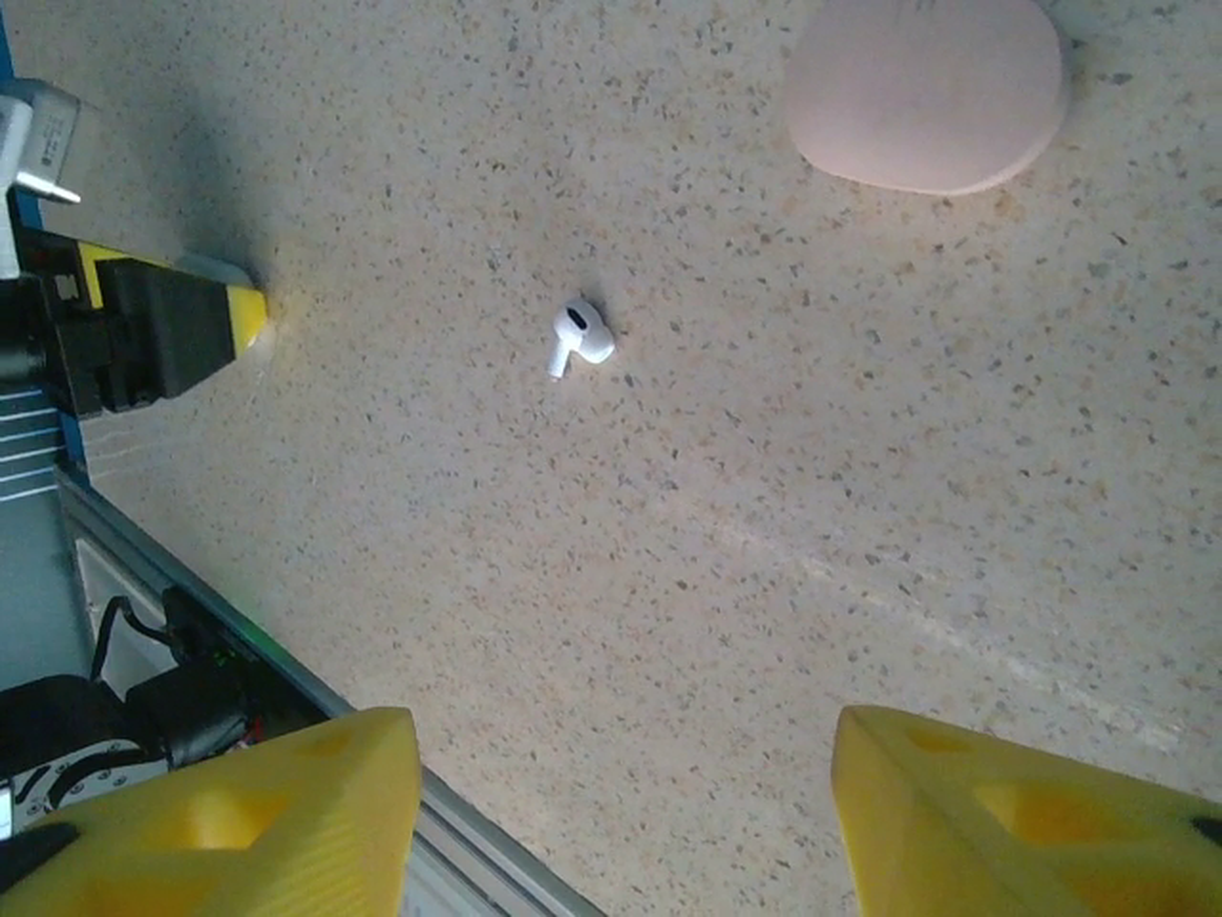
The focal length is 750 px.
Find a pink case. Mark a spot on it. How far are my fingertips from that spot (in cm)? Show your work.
Where the fingertips would meet: pixel (624, 744), depth: about 9.3 cm
Pink case: pixel (927, 86), depth: about 15.7 cm
Ahead = object depth - fingertip depth = 15.7 - 9.3 = 6.4 cm
Right of the fingertips: about 6.5 cm
Down from the fingertips: about -11.5 cm
Total distance = sqrt(ahead^2 + right^2 + down^2) = sqrt(6.4^2 + 6.5^2 + (-11.5)^2) = 14.7 cm
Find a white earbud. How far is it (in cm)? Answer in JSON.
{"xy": [581, 337], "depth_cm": 24.7}
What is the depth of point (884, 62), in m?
0.161
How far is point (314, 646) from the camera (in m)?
0.452
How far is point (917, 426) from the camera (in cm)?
20.2
